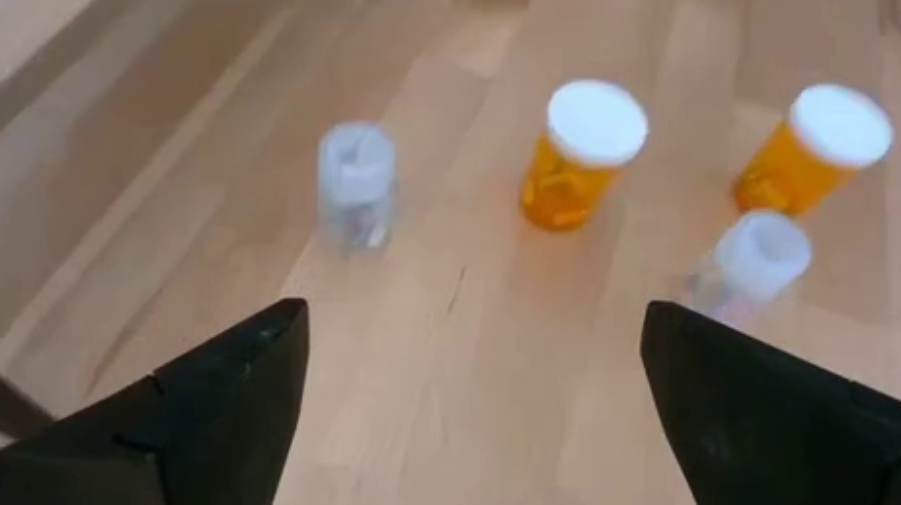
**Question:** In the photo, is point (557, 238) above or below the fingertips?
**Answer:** above

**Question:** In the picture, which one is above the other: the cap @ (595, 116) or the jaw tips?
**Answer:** the cap @ (595, 116)

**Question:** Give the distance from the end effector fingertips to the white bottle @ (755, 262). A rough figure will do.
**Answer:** 201mm

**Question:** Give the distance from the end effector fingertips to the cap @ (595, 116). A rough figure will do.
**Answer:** 199mm

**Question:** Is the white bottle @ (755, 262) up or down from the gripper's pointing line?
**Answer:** down

